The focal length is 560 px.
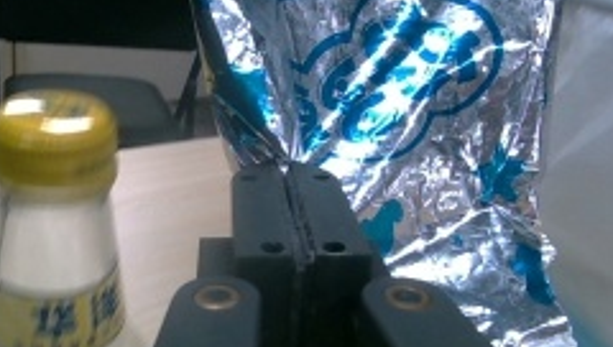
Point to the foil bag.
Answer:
(376, 34)

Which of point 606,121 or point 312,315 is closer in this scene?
point 312,315

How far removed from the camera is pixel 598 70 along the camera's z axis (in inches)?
7.94

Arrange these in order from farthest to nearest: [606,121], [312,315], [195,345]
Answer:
[606,121]
[312,315]
[195,345]

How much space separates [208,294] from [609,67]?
0.18 meters

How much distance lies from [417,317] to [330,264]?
0.01 meters

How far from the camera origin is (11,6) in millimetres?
948

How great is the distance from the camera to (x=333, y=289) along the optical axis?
8.2 cm

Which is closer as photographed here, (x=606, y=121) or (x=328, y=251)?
(x=328, y=251)

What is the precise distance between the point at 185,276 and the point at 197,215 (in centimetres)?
8.9

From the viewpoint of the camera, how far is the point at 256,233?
85 millimetres

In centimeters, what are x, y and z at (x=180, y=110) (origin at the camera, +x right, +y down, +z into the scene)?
(-31.8, -15.6, 136.1)

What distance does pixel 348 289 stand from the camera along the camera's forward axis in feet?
0.27

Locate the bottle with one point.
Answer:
(49, 238)

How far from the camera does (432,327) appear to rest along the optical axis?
0.224ft

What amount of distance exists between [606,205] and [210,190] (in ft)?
1.26

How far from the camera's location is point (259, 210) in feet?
0.30

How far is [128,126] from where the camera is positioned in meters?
1.21

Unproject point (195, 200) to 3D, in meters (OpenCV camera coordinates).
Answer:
(-0.105, 0.025, 0.511)
